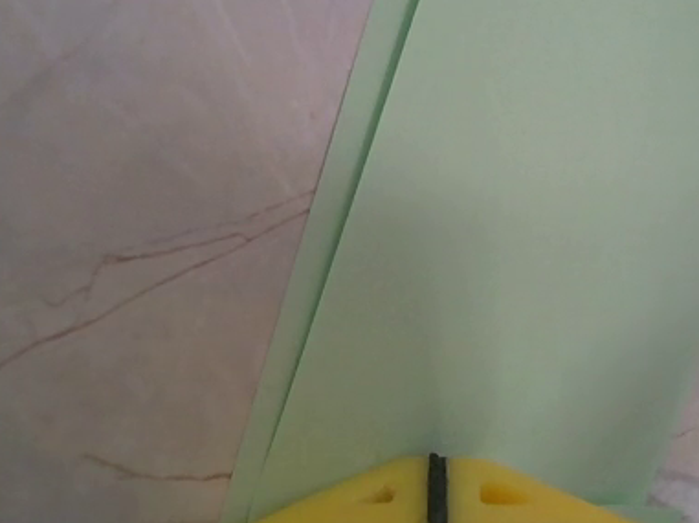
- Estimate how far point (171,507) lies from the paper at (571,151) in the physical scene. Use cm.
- Roughly 6.5 cm.
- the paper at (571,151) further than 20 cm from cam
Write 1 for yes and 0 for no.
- 0
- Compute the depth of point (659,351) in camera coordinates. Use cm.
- Roughly 13.3 cm.
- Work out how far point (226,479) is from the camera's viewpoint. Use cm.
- Roughly 7.4 cm.
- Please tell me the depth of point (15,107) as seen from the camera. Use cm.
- Roughly 5.2 cm.
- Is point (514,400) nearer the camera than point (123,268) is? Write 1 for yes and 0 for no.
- 0
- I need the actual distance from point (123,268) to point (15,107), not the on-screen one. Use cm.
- Roughly 1.5 cm.
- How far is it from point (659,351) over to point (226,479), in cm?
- Roughly 9.2 cm.
